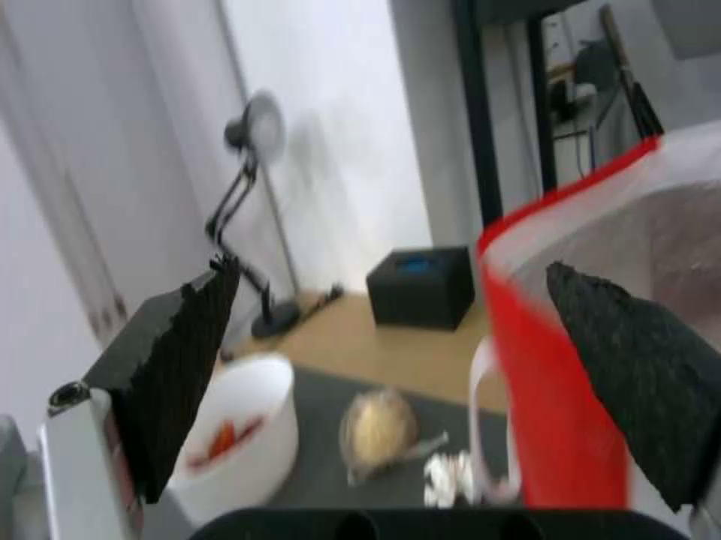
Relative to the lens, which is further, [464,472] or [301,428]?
[301,428]

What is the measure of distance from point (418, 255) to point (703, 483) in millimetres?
760

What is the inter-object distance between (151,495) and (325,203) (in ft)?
3.182

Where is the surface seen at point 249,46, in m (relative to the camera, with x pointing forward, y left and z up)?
(1.017, 0.313, 0.470)

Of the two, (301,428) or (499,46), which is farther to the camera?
(499,46)

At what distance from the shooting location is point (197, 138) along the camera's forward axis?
1.268 metres

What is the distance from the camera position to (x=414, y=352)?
2.353 ft

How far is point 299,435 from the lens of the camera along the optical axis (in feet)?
2.036

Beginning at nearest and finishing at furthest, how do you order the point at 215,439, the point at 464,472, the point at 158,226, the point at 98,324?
the point at 464,472, the point at 215,439, the point at 98,324, the point at 158,226

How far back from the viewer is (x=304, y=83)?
93.1 centimetres

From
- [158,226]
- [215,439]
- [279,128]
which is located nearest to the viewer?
[215,439]

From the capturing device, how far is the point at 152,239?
1203mm

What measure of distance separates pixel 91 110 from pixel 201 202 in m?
0.396

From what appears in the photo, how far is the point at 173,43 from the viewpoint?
117.9 cm

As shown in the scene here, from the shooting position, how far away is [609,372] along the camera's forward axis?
0.094 m

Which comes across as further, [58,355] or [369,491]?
[58,355]

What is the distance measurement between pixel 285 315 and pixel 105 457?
0.988m

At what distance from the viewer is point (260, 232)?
3.960 ft

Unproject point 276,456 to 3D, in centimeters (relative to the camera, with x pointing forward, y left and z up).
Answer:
(53.3, 12.5, -20.5)

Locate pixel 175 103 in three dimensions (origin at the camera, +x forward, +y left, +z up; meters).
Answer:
(1.277, 0.655, 0.441)

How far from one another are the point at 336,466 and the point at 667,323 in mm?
511

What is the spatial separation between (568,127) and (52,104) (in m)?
1.965

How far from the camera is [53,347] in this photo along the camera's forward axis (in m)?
0.943
